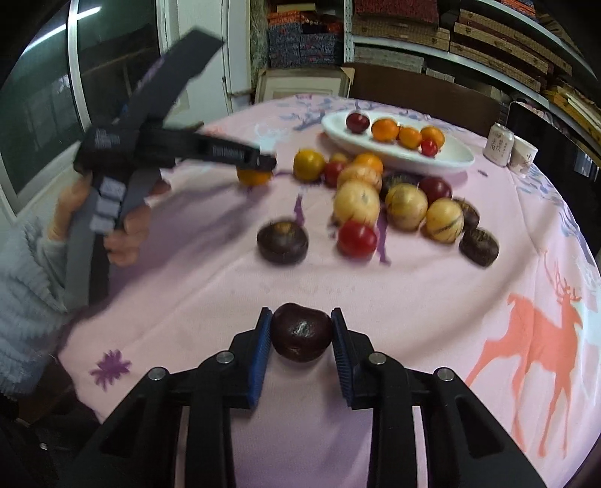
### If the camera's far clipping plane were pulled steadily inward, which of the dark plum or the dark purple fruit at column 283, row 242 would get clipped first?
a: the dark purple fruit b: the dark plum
a

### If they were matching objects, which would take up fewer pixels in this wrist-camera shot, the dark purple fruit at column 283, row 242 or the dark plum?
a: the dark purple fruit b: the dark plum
a

